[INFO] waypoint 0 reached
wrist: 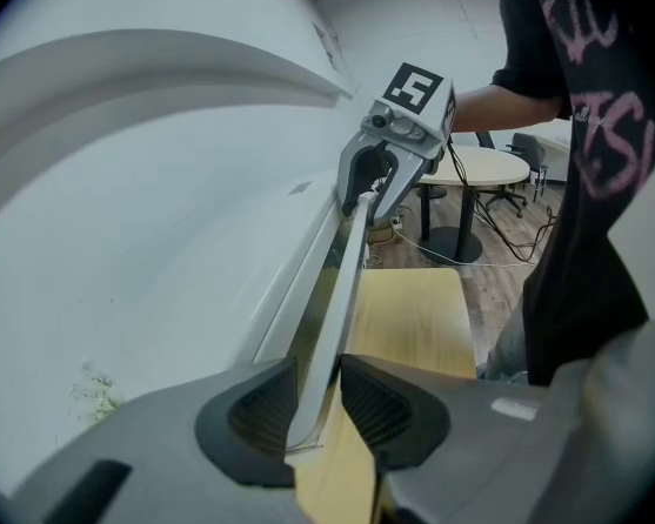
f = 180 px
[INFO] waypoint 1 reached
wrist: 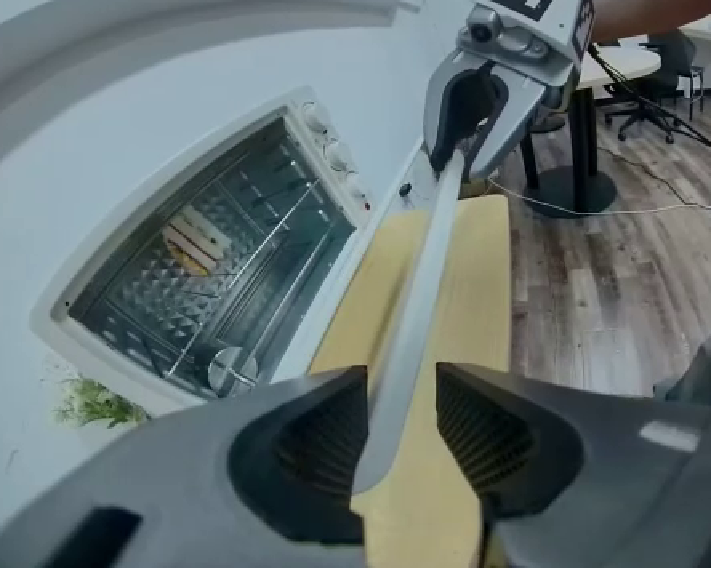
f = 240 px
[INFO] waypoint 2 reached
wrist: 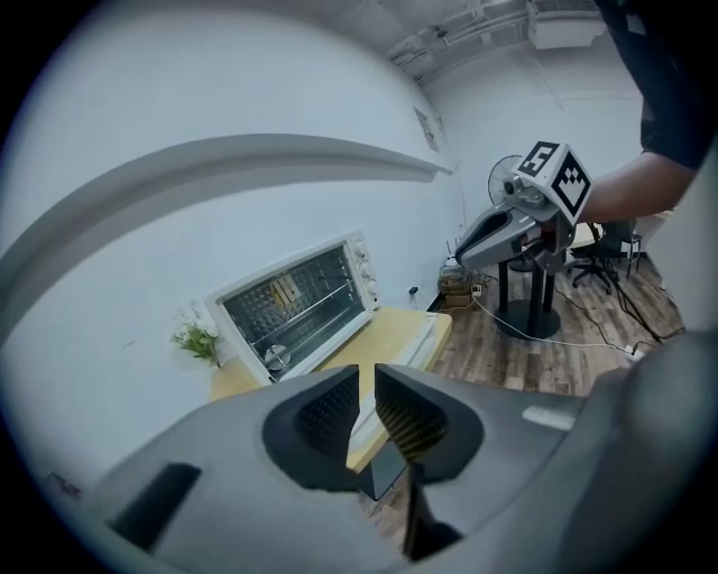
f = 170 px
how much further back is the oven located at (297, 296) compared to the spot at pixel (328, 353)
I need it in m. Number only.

0.087

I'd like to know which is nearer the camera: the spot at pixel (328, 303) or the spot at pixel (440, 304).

spot at pixel (328, 303)

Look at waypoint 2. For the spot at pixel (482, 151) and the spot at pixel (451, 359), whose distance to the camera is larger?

spot at pixel (482, 151)

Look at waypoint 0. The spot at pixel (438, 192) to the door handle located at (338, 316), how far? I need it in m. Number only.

2.693

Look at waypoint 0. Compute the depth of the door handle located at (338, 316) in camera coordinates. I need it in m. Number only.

0.128

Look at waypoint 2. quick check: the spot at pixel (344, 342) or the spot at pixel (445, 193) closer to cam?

spot at pixel (344, 342)

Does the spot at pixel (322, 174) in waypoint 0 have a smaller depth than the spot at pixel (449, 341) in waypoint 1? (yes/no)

No.

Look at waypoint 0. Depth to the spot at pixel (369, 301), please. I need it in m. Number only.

0.408

